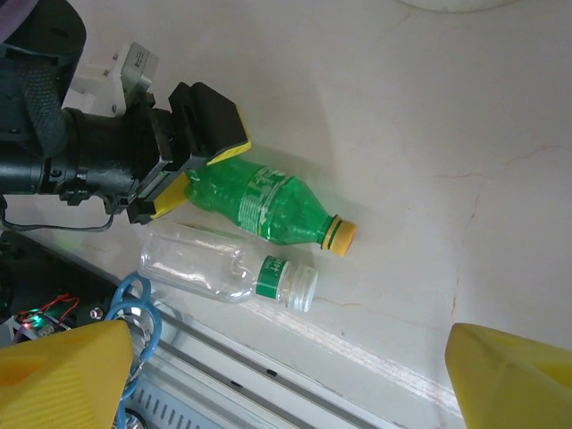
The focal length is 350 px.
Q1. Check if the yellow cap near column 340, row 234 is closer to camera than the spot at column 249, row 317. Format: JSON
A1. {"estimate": true}

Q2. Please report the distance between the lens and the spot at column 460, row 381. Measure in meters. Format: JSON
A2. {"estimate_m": 0.088}

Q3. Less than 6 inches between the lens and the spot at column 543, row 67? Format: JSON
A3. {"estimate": false}

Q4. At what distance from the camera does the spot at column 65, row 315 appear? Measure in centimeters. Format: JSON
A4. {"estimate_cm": 41.5}

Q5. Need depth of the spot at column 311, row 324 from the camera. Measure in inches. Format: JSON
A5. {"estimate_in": 13.1}

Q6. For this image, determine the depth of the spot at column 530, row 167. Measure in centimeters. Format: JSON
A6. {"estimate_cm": 28.1}

